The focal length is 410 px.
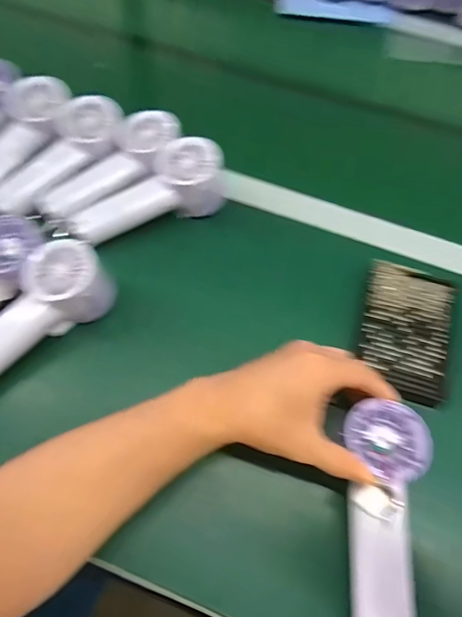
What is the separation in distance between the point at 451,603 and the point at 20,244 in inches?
21.99

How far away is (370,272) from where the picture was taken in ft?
1.475

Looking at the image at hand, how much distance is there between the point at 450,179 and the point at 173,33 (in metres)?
0.778

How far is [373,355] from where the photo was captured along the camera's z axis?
0.409 meters

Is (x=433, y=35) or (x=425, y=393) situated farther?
(x=433, y=35)

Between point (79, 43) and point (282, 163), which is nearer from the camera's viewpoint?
point (282, 163)

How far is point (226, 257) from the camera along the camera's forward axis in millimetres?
529

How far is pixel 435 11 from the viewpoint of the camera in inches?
26.97

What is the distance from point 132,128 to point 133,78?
56.4 centimetres

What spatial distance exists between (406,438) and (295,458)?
101mm

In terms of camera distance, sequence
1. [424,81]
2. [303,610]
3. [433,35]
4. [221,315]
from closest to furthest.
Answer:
[303,610], [221,315], [433,35], [424,81]

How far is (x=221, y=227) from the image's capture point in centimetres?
51.1

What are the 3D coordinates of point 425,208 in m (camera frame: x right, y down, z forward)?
(0.535, -0.275, 1.129)

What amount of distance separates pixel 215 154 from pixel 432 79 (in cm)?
93.9

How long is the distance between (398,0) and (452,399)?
65.9 cm

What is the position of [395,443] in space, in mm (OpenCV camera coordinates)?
(137, 112, 340)

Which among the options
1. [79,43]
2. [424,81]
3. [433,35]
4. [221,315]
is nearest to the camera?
[221,315]

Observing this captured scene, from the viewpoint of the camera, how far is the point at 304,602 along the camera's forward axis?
1.133ft

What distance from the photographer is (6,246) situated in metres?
0.404

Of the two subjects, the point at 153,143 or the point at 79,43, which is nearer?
the point at 153,143

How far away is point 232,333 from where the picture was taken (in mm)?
561

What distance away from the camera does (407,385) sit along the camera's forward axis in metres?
0.397

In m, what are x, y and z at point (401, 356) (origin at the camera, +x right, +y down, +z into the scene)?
(0.171, 0.048, 0.411)
